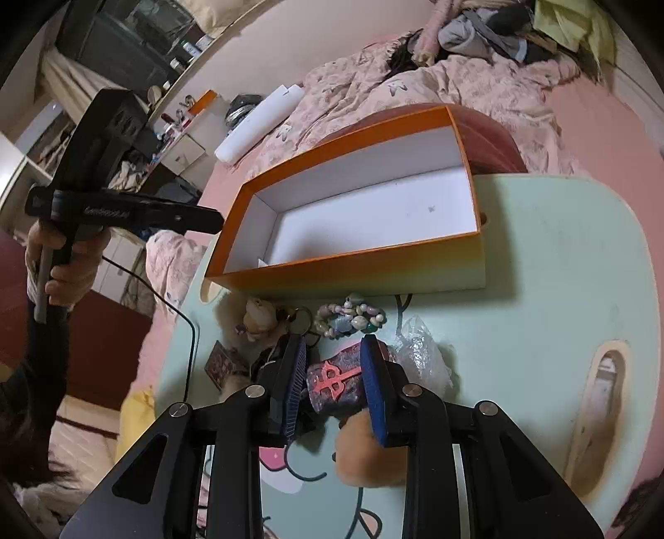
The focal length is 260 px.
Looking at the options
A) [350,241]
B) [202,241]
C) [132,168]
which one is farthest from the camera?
[132,168]

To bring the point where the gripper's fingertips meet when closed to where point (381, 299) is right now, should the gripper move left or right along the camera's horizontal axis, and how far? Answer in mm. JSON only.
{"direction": "right", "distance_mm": 37}

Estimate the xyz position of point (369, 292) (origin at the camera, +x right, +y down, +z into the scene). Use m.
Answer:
(0.029, 0.010, 0.191)

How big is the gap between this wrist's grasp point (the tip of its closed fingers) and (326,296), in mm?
89

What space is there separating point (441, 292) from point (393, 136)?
0.141 metres

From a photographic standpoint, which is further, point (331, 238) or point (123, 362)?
point (123, 362)

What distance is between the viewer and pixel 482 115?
22.7 centimetres

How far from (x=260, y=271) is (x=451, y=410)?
0.162m

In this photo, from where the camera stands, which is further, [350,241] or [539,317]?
[350,241]

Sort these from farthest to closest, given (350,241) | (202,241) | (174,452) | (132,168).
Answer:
1. (132,168)
2. (202,241)
3. (350,241)
4. (174,452)

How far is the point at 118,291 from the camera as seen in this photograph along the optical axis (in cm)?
147.3

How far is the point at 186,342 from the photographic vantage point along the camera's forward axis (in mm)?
331

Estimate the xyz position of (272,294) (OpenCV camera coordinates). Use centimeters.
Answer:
(-5.5, 1.5, 23.8)

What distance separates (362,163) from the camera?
232 mm

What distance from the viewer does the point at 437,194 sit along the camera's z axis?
8.09 inches

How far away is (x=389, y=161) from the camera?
0.223 m

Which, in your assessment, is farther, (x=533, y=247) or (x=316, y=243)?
(x=316, y=243)

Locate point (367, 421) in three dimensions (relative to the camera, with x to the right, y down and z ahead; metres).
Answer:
(0.021, 0.083, 0.131)

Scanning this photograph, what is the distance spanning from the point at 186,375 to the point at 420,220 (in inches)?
13.43

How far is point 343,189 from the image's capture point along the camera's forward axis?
10.48 inches

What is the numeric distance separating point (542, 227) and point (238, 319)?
0.890 ft

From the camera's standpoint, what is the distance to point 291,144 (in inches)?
26.18

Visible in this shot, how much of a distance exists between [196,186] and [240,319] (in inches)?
62.49

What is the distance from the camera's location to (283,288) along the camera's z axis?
0.717 feet

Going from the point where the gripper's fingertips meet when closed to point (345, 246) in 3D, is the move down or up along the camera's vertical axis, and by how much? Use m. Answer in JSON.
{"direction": "up", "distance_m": 0.066}

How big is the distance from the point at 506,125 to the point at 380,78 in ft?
1.751

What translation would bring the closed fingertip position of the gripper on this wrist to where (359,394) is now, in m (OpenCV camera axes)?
(0.016, 0.034, 0.014)
